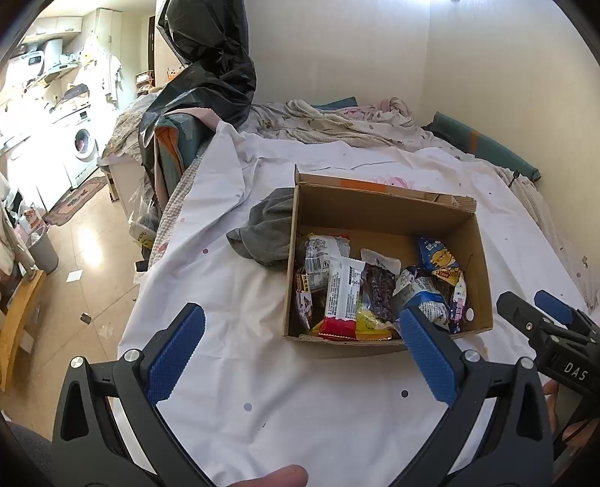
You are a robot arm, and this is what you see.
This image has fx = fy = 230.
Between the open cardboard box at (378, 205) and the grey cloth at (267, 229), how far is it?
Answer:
19.1 centimetres
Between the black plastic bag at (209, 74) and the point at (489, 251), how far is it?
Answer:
103.3 centimetres
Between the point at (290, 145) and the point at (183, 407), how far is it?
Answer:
81.6 centimetres
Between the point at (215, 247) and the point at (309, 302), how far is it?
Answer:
22.1 centimetres
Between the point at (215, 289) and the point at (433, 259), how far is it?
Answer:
34.4 centimetres
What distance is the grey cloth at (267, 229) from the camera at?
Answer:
39.7 centimetres
